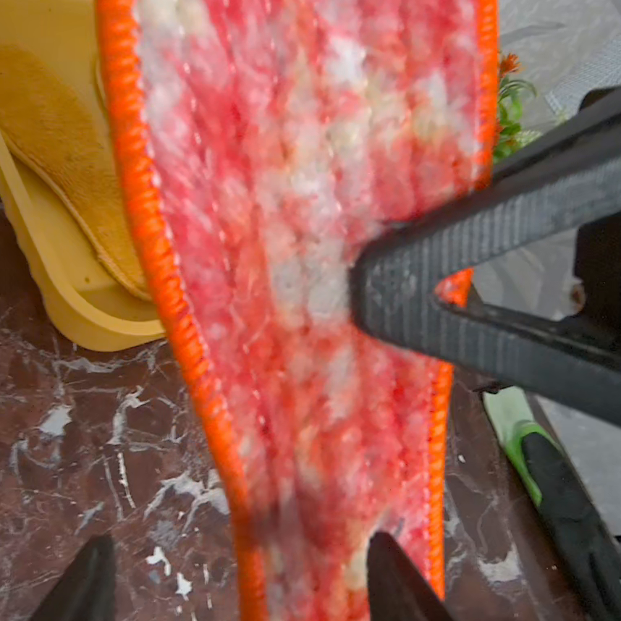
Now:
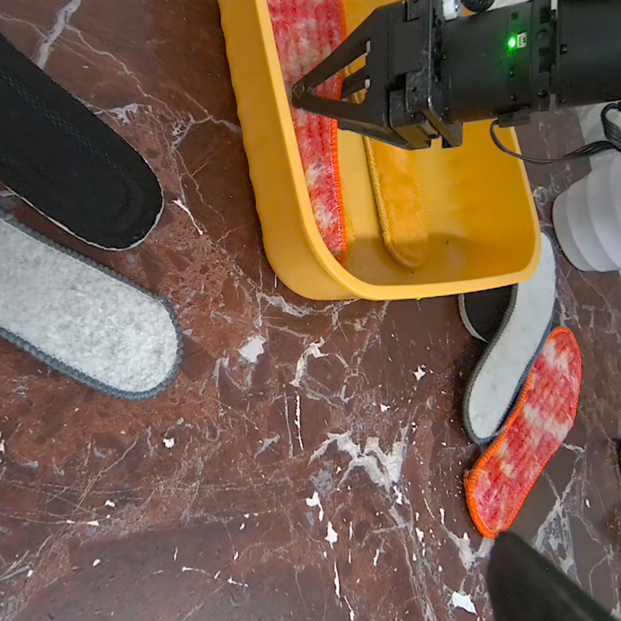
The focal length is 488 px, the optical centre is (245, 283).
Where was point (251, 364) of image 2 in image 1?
[57, 437]
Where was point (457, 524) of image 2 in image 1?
hidden
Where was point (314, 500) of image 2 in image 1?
[156, 556]
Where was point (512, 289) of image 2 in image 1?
hidden
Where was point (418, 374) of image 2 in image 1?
hidden
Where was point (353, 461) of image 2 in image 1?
[197, 500]
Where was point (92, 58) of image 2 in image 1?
out of view
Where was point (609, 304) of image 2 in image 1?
hidden
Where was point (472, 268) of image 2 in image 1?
hidden
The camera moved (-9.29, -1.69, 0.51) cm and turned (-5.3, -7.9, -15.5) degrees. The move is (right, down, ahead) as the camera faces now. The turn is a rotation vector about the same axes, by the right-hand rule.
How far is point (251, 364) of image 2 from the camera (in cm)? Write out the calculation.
Same point in image 1: (57, 437)
Lens distortion: small, but non-square pixels can throw off triangulation
Estimated depth ~ 31.5 cm
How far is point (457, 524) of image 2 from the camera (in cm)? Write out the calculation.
Same point in image 1: hidden, so can't triangulate
Estimated depth ~ 37.5 cm
